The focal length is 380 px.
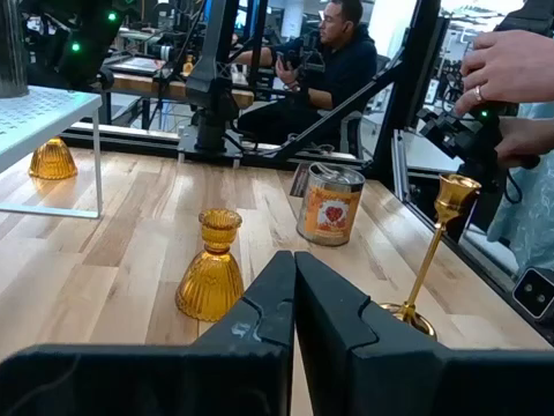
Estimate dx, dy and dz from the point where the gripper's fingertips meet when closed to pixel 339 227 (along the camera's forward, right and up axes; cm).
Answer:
(39.7, 7.9, -0.6)

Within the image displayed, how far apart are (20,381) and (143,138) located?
2.633 feet

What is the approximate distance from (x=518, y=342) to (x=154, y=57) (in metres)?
2.116

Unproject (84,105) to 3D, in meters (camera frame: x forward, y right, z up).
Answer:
(0.369, -0.195, 0.104)

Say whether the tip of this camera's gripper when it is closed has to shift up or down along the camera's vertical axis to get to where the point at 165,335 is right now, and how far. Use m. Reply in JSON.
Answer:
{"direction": "down", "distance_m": 0.091}

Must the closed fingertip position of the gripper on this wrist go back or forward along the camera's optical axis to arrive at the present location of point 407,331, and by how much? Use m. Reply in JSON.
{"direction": "back", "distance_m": 0.046}

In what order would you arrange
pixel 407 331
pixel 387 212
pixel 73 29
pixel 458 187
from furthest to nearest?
1. pixel 387 212
2. pixel 73 29
3. pixel 458 187
4. pixel 407 331

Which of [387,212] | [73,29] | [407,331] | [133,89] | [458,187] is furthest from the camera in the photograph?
[133,89]

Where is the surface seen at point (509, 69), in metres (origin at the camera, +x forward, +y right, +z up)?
(0.383, 0.232, 0.138)

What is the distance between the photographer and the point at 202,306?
343 millimetres

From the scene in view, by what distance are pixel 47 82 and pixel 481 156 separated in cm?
52.9

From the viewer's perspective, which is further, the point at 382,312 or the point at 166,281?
the point at 166,281

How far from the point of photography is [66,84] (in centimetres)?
47.0

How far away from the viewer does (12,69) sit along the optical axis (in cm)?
34.1

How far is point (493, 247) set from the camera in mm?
583

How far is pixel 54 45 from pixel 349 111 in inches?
20.38

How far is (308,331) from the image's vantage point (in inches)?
3.32

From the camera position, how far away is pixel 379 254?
0.520 m

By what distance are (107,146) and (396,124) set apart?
586 mm

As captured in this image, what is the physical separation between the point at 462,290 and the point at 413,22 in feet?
1.677

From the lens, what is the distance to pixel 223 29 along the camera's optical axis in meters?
0.663

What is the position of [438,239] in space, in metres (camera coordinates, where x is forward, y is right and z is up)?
(0.337, 0.143, -0.028)

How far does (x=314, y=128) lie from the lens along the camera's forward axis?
29.96 inches

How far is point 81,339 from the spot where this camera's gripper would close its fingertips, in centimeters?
26.6

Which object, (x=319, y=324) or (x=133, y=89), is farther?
(x=133, y=89)

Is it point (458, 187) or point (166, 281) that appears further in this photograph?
point (166, 281)

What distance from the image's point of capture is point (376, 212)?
0.661 meters
